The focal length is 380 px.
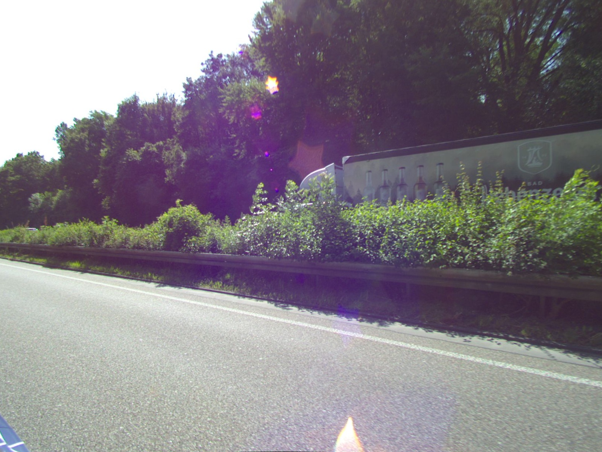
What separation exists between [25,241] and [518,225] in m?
24.0

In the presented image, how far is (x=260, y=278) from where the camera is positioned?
9153mm

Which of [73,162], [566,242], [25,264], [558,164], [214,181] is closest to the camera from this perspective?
[566,242]

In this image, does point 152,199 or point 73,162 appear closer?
point 152,199

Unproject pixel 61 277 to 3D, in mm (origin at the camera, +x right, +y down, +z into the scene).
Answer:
(-7630, 1598, 11588)

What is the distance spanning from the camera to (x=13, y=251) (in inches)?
898

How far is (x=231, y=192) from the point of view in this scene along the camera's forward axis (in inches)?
1392

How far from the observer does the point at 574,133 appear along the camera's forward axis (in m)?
11.1

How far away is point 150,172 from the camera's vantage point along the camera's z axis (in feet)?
137

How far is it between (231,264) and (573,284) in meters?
6.65

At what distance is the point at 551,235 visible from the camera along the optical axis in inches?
201

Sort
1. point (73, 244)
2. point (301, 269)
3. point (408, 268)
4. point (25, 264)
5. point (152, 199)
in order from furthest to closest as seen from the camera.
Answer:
point (152, 199), point (25, 264), point (73, 244), point (301, 269), point (408, 268)

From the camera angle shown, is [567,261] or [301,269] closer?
[567,261]

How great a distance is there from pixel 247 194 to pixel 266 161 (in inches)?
347

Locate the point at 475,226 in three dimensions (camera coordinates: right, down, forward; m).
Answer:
(2.92, 0.01, 6.47)

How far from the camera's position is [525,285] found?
5.39m

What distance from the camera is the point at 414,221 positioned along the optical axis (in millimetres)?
7433

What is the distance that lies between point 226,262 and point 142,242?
14.0 ft

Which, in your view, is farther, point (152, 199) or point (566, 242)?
point (152, 199)

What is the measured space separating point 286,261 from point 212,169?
2848cm

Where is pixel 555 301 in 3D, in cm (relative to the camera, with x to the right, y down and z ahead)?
(345, 99, 527)

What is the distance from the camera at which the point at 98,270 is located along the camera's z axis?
1275 cm

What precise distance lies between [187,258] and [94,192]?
5073 centimetres
